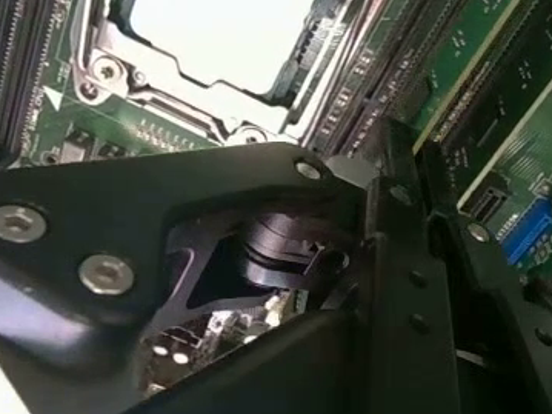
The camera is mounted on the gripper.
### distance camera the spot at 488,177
about 18.0 cm

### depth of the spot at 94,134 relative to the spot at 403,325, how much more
about 12.1 cm

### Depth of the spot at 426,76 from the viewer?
about 16.9 cm

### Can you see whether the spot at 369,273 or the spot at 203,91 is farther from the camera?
the spot at 203,91

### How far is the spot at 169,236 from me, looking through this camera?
about 9.0 cm

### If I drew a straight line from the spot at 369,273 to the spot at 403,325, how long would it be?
about 1.3 cm

